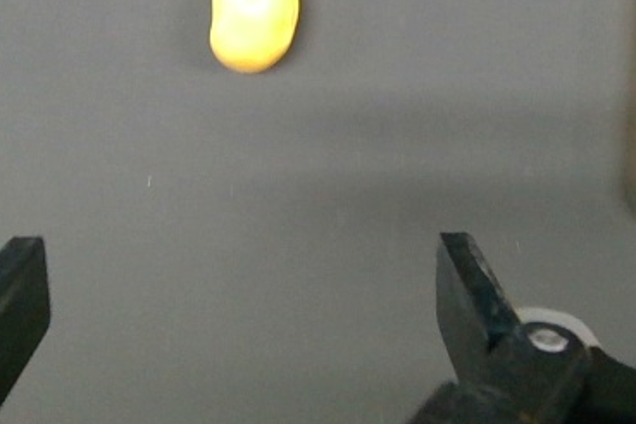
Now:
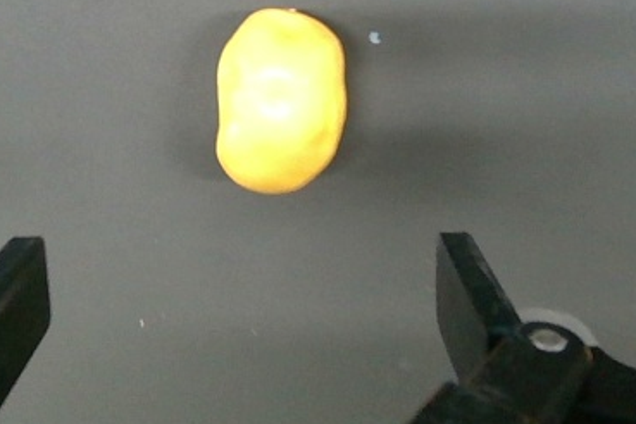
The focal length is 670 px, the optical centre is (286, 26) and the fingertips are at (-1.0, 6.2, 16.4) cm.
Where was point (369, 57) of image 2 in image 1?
out of view
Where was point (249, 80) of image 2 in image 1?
out of view
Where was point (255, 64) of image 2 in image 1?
out of view
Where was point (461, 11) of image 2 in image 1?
out of view
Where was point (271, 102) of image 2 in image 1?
[248, 2]
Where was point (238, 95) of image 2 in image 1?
out of view
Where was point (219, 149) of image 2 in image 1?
[212, 37]
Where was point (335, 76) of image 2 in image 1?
out of view
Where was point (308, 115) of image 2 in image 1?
[273, 11]
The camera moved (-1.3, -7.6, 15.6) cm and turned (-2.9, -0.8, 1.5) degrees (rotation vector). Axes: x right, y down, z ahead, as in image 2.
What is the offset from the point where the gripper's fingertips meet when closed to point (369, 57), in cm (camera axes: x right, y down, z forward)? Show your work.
Match in image 1: out of view, so can't triangulate
Depth ≈ 36.1 cm
Right of the camera = (x - centre x) × depth / focal length = (369 - 286) × 36.1 / 670 = 4.5 cm
Down from the camera = (y - centre y) × depth / focal length = (57 - 26) × 36.1 / 670 = 1.7 cm
From the fingertips = (right, down, depth) - fingertips = (4.5, 1.7, 36.1) - (-1.0, 6.2, 16.4) = (5.5, -4.5, 19.7) cm
Between the fingers? no
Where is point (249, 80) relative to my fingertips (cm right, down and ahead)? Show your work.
Match in image 1: out of view, so can't triangulate
Depth ≈ 31.1 cm
Right of the camera = (x - centre x) × depth / focal length = (249 - 286) × 31.1 / 670 = -1.7 cm
Down from the camera = (y - centre y) × depth / focal length = (80 - 26) × 31.1 / 670 = 2.5 cm
From the fingertips = (right, down, depth) - fingertips = (-1.7, 2.5, 31.1) - (-1.0, 6.2, 16.4) = (-0.7, -3.7, 14.7) cm
Between the fingers? no
